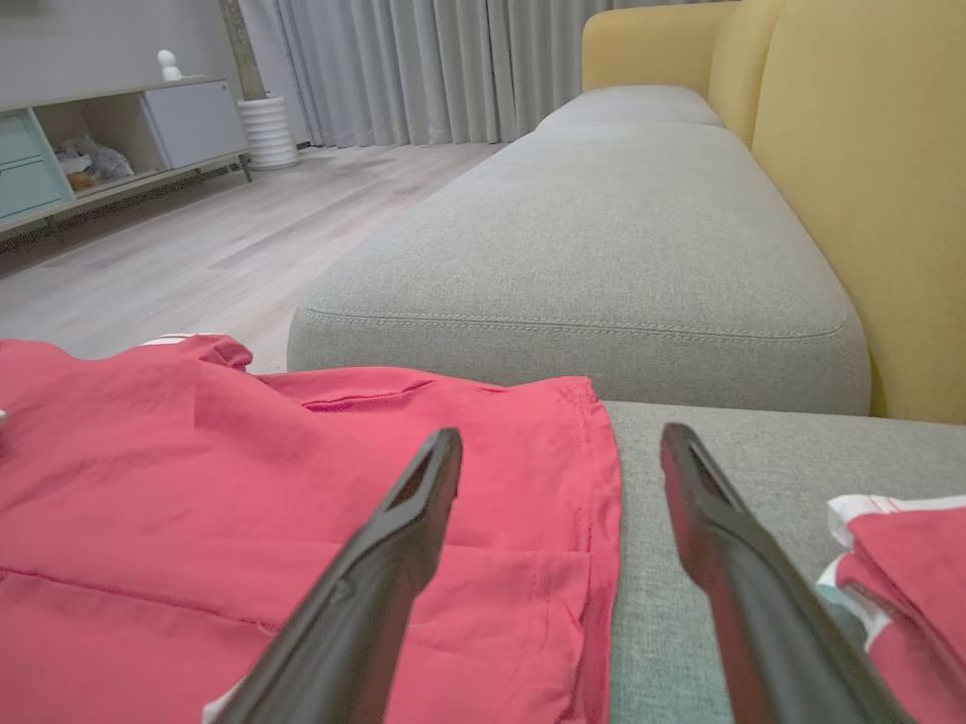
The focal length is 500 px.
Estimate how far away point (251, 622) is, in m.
0.143
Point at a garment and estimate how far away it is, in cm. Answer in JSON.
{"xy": [131, 529], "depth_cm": 18.4}
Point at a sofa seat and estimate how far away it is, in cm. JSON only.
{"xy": [609, 259], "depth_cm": 45.8}
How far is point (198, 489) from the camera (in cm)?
20.6
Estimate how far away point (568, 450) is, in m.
0.222
